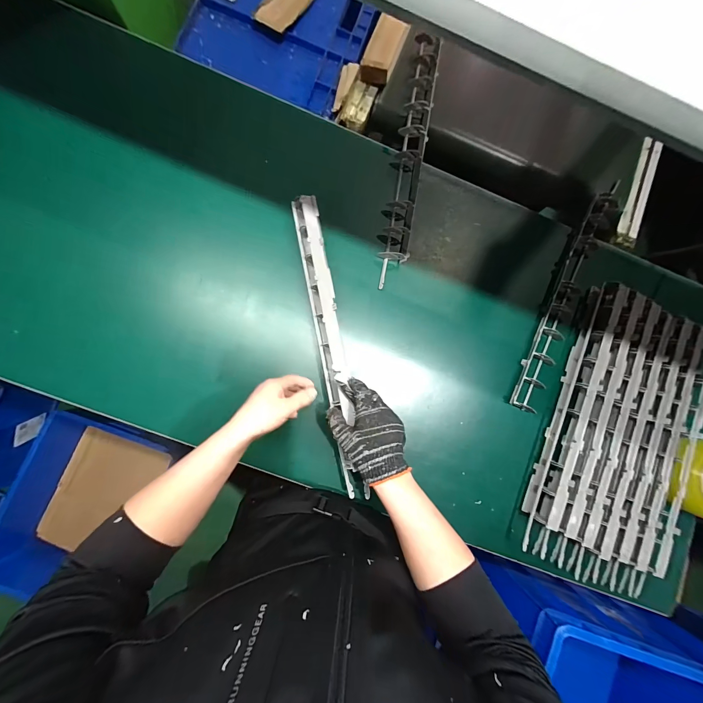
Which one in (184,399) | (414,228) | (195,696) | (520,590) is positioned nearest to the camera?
(195,696)

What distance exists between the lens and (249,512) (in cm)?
46.8

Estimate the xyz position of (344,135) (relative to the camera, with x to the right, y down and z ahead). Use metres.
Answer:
(-0.012, -0.364, 0.513)

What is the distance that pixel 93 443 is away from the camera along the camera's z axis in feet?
3.631

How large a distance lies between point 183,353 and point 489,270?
539 millimetres

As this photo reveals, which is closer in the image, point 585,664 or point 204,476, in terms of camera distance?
point 204,476

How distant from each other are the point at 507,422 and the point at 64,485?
143.8 cm

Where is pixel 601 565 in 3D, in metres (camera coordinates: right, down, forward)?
(0.400, 0.342, 0.486)

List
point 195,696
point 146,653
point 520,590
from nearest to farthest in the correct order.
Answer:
point 195,696, point 146,653, point 520,590

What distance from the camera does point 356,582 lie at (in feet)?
0.816

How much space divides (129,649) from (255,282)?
43.5 centimetres

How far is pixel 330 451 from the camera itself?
19.52 inches

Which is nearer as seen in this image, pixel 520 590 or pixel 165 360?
pixel 165 360

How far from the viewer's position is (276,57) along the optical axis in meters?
0.612

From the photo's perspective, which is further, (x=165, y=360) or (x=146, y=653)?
(x=165, y=360)

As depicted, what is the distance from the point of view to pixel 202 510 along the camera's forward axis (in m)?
0.355

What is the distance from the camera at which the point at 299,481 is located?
1.636ft

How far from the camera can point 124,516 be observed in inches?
12.48

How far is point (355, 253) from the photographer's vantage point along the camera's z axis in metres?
0.521

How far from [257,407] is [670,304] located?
761 millimetres

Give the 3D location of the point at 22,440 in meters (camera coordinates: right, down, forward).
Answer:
(-1.176, 0.318, 1.087)

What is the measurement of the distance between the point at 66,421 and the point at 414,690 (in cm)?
122.3

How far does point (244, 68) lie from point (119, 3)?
0.688 feet
